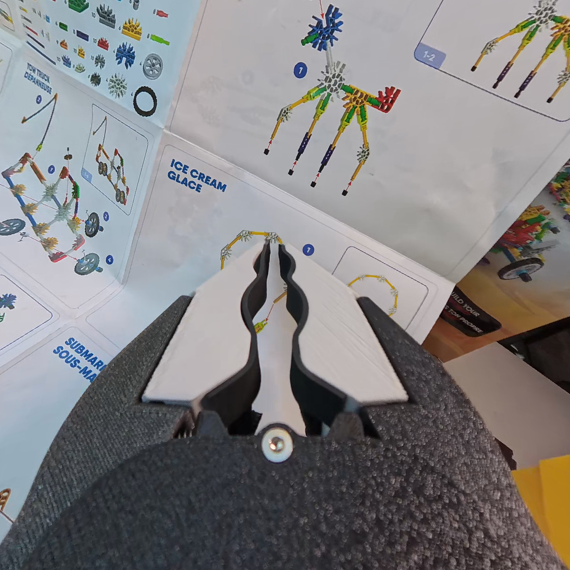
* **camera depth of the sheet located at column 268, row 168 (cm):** 15.3
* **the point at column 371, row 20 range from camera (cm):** 12.3
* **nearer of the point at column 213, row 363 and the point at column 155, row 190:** point at column 213, row 363
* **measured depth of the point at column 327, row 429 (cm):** 9.1
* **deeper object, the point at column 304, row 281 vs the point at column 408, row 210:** point at column 408, row 210
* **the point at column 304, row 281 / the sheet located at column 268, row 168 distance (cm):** 8.4
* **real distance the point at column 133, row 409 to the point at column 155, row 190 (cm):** 15.0
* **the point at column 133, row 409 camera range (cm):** 6.2
